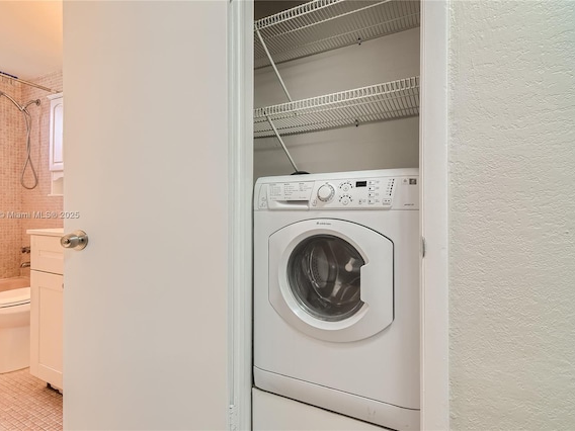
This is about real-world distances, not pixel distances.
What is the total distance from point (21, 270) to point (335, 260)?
3.23m

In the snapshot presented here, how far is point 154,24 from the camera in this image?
0.99 m

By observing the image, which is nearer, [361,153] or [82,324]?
[82,324]

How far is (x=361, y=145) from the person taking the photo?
5.40ft

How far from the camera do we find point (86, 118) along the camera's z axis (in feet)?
3.50

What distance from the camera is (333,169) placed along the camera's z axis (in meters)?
1.70

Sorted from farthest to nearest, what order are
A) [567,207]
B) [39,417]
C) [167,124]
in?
1. [39,417]
2. [167,124]
3. [567,207]

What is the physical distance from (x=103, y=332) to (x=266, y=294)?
580 millimetres

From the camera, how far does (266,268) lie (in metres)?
1.16

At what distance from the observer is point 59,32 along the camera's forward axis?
2.14m

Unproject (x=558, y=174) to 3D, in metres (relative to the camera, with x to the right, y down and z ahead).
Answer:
(0.55, -0.08, 0.67)

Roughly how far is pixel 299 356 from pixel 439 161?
79cm

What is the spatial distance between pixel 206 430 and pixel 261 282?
0.49 m

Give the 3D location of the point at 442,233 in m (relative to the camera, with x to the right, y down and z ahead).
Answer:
(0.36, 0.04, 0.73)

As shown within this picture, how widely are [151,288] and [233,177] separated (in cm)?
45

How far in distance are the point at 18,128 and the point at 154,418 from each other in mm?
3197

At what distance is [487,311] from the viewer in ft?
2.32

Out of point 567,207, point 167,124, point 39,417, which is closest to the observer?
point 567,207

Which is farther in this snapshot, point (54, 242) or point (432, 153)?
point (54, 242)

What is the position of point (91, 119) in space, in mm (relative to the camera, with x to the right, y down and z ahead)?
(-689, -336, 1060)

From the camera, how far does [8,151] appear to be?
9.15 feet

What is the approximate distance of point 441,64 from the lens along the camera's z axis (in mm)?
732

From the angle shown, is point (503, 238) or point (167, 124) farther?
point (167, 124)
